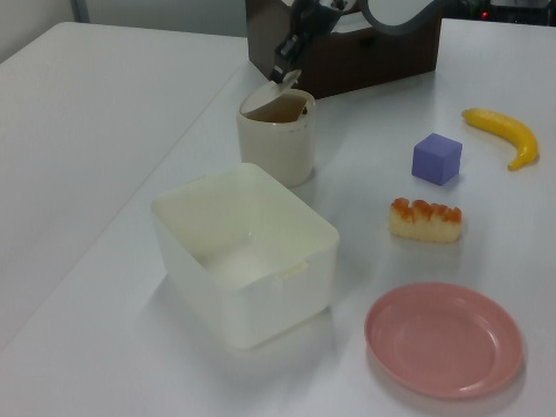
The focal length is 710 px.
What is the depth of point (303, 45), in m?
1.12
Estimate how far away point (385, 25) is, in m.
0.93
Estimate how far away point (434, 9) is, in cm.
90.3
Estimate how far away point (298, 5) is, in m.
1.07
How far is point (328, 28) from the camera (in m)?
1.08
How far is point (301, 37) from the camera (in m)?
1.09
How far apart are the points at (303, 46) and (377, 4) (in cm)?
22.2
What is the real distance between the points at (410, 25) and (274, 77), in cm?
31.0
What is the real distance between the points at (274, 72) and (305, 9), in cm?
14.2
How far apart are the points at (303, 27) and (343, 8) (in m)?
0.07
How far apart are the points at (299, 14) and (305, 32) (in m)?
0.03
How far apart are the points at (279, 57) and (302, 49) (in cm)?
4.1
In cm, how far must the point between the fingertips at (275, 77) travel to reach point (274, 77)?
1.5
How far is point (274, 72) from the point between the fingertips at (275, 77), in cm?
2.3
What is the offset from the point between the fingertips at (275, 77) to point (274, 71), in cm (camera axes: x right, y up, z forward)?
-0.3, 0.8, -2.3
